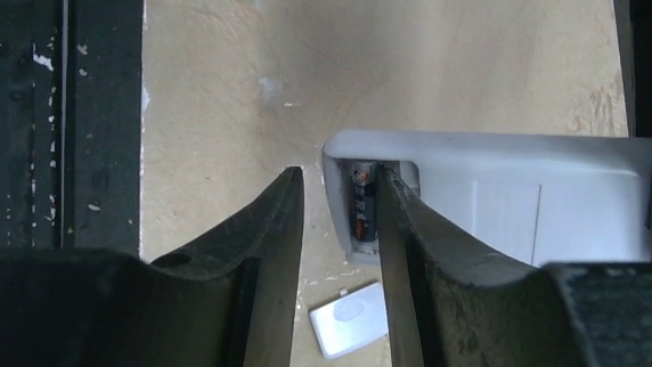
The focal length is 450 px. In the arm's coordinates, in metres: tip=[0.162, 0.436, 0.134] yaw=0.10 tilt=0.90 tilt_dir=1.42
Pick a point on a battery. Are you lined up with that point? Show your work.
Battery: pixel (363, 169)
Where the gripper would land if lowered vertically: (338, 176)
Gap right in the image ≈ 0.006 m
Gap up in the image ≈ 0.002 m
Image right, in the arm's axes = (cos(yaw), sin(yaw)) = (cos(0.10), sin(0.10)) = (0.995, 0.100)
Image up, in the arm's axes = (-sin(yaw), cos(yaw)) = (-0.100, 0.995)
Move = gap right · image right + gap up · image up = 0.006 · (0.995, 0.100) + 0.002 · (-0.100, 0.995) = (0.006, 0.003) m
New position = tip + move = (0.162, 0.436) + (0.006, 0.003) = (0.168, 0.439) m
Length of the move = √(0.006² + 0.003²) = 0.007 m
Lined up (within 0.02 m)? 0.007 < 0.02, so yes
